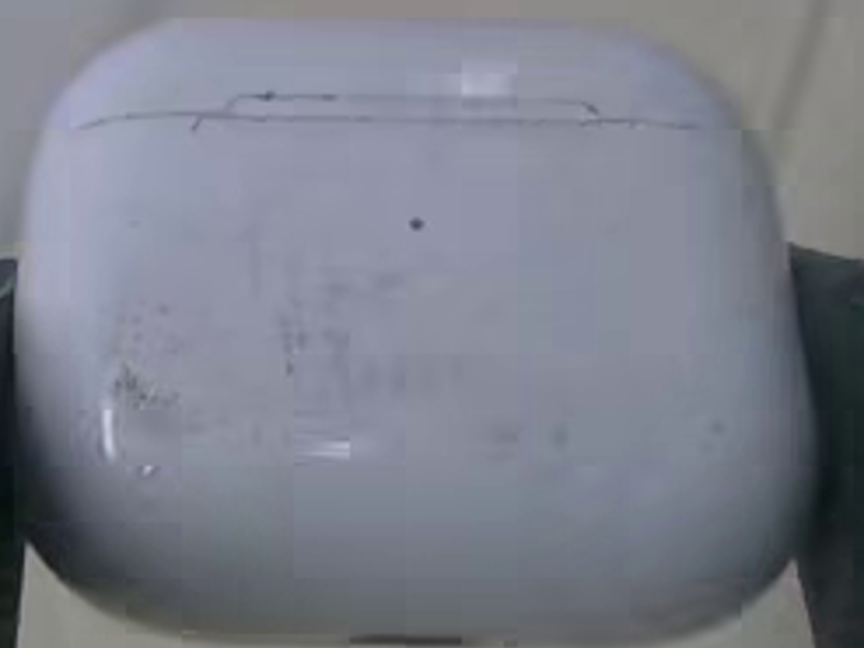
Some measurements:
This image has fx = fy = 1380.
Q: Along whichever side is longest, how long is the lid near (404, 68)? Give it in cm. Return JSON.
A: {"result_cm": 4.3}
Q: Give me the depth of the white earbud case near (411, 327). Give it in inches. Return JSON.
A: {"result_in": 3.2}
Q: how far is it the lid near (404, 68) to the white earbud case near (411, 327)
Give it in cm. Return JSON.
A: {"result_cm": 2.0}
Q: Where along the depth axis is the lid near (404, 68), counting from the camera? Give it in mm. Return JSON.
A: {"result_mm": 92}
